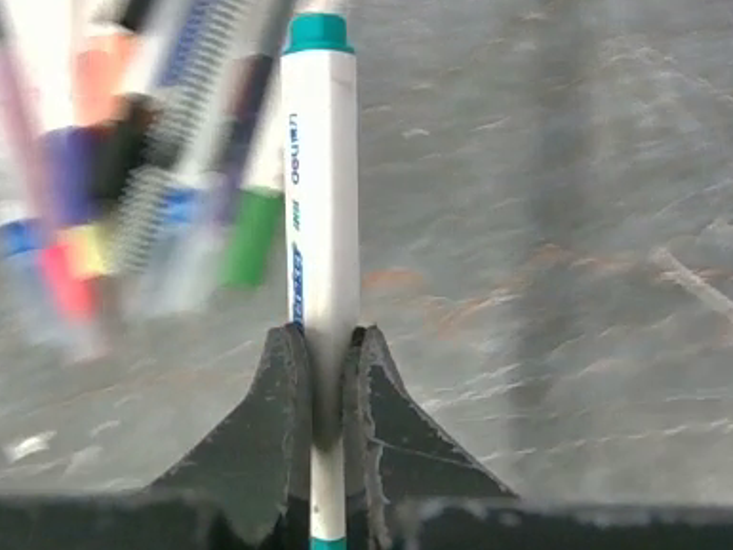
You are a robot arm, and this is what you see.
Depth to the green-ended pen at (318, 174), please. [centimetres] 13.6 cm.
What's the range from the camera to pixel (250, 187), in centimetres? 25.0 cm.
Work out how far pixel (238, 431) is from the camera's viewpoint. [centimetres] 9.6 cm.
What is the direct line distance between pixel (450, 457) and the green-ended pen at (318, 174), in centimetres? 6.1 cm.
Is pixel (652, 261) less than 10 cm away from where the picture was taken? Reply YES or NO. NO.
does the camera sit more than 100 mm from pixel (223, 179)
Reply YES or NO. YES.
